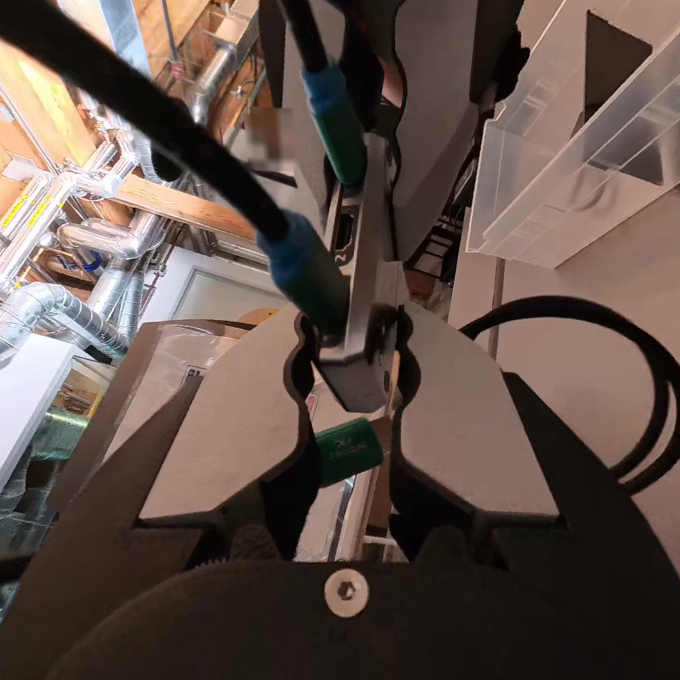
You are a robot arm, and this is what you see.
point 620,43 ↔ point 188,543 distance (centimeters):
50
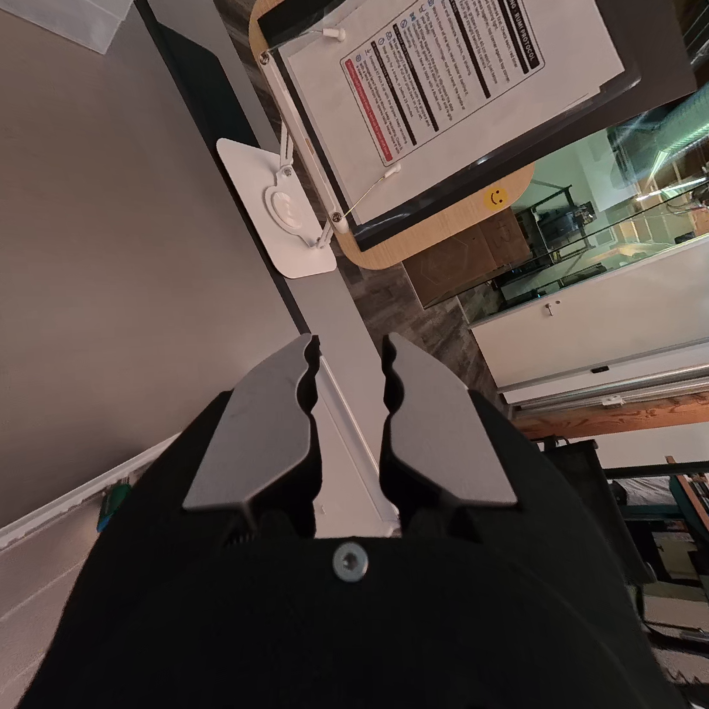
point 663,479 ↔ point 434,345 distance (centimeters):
176
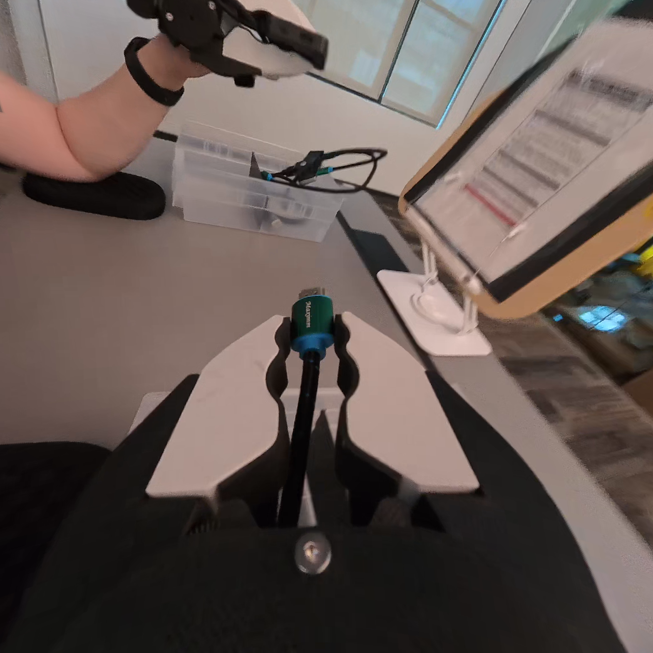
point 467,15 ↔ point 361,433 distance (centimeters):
384
